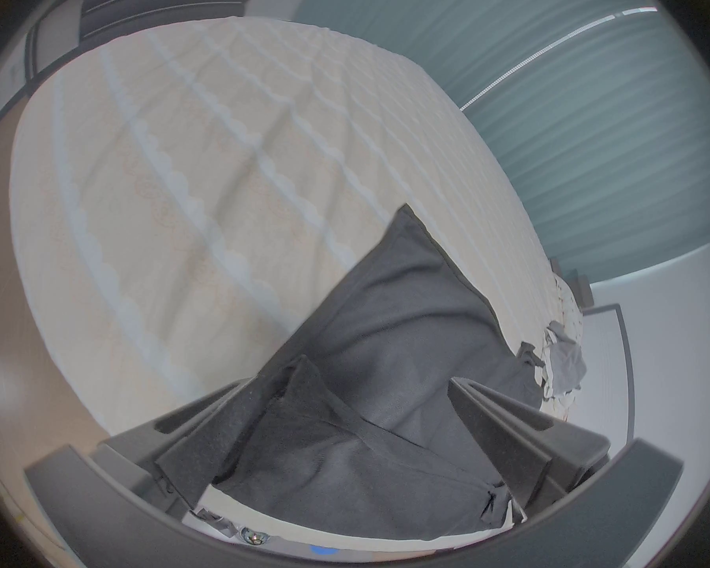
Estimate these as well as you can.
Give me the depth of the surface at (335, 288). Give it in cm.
Around 16.5 centimetres.
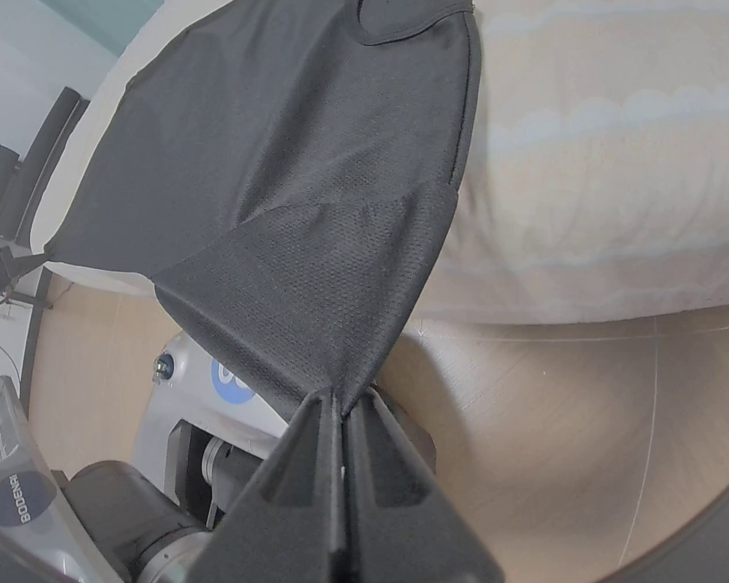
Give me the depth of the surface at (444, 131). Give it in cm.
Around 12.9 centimetres.
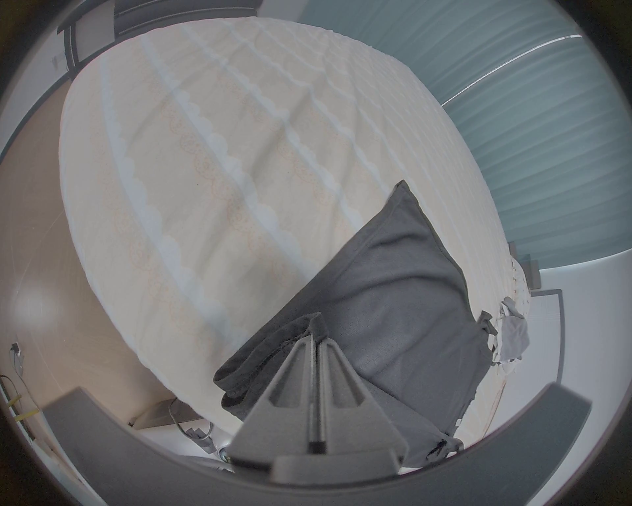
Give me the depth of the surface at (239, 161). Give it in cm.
Around 12.7 centimetres.
